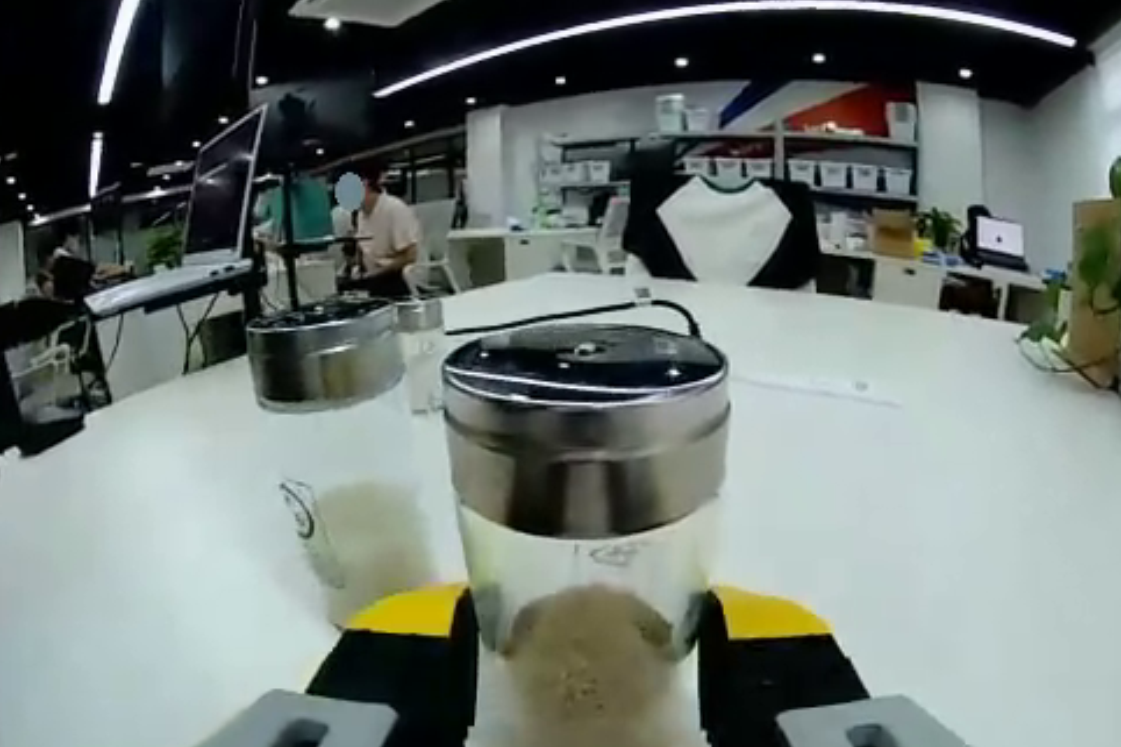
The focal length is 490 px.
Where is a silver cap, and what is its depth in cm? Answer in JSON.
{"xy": [584, 429], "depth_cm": 7.0}
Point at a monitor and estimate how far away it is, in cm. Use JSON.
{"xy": [217, 222], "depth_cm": 59.9}
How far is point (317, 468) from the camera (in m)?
0.132
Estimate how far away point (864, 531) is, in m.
0.213
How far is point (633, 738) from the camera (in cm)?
9.9
